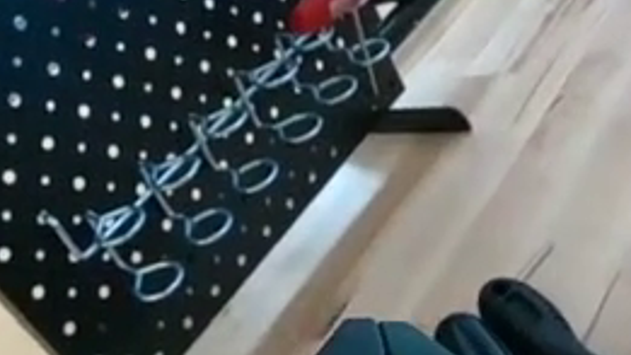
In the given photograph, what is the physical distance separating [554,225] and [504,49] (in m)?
0.23

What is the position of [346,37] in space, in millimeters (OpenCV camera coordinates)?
(20, -90, 518)

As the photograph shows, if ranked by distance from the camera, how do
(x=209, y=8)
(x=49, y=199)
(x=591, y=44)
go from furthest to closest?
(x=591, y=44) > (x=209, y=8) > (x=49, y=199)

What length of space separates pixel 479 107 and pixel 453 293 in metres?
0.19

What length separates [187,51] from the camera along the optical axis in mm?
436

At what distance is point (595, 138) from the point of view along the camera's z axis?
0.48 meters

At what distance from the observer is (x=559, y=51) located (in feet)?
1.92

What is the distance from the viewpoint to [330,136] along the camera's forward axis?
0.51 metres

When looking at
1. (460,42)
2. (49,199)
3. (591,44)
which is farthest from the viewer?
(460,42)

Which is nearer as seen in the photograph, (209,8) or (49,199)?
(49,199)

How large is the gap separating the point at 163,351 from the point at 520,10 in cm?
42.6

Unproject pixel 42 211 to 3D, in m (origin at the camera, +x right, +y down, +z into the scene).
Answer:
(-0.133, 0.017, 0.378)

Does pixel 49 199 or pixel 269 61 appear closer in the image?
pixel 49 199

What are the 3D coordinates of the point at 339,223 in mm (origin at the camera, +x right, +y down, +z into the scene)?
(16, 31, 524)

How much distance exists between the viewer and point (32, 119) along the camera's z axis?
375 millimetres

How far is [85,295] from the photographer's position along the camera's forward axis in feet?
1.28

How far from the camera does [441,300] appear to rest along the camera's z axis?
417 millimetres

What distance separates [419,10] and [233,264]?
40.0 cm

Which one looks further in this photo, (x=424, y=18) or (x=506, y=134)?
(x=424, y=18)

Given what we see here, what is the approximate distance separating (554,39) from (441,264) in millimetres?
247

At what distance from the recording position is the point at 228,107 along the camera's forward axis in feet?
1.49

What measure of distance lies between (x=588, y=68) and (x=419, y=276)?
0.21 metres

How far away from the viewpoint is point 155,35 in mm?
423
